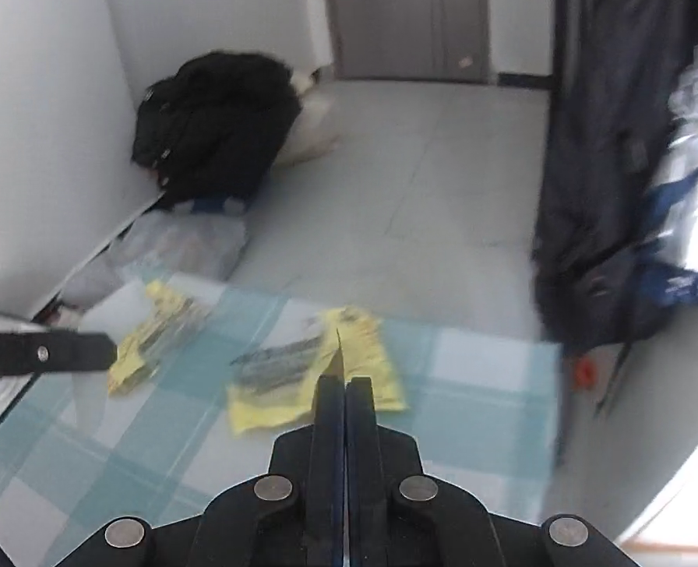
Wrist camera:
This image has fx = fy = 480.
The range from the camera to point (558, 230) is 46cm.
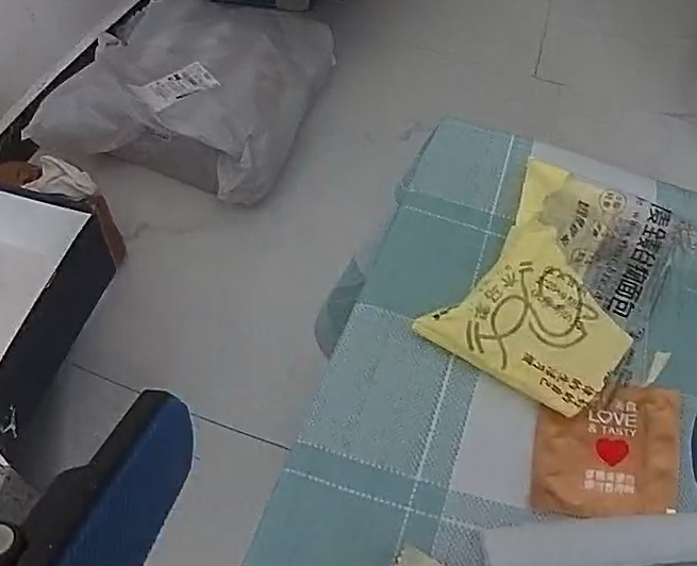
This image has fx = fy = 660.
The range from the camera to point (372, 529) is 24cm.
